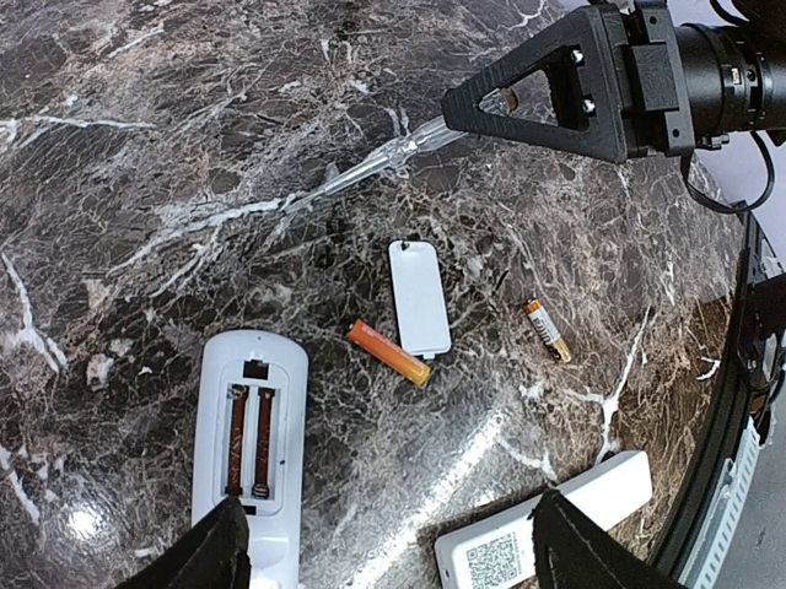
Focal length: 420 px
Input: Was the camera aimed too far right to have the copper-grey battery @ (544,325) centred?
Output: no
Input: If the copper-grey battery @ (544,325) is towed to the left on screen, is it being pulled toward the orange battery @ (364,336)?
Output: yes
